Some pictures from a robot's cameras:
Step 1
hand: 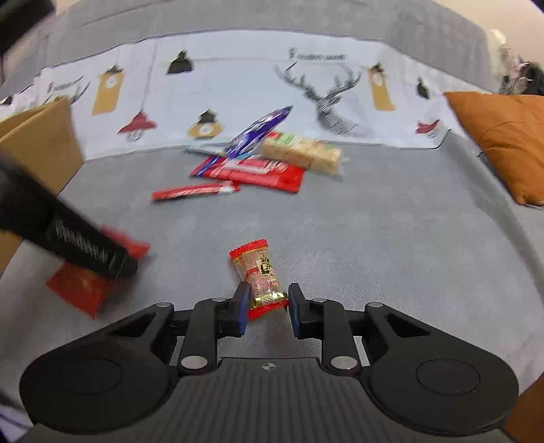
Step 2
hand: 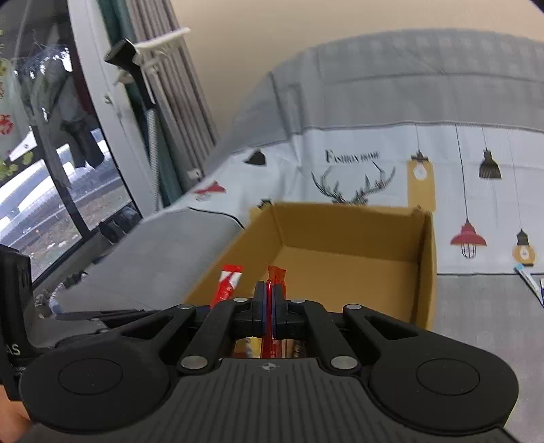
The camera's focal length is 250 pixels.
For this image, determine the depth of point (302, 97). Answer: 56.6cm
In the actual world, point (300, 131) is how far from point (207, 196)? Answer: 28.3cm
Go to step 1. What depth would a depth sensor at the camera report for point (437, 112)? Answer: 49.7cm
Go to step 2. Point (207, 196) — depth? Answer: 48.4cm
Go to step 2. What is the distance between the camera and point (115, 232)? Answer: 214.7cm
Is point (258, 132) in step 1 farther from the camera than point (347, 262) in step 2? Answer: no
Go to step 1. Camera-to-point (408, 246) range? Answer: 23.8cm
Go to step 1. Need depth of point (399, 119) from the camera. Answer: 48.1cm
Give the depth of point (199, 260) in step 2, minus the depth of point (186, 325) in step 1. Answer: 29.4cm
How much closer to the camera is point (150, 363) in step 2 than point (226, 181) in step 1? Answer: 25.7cm
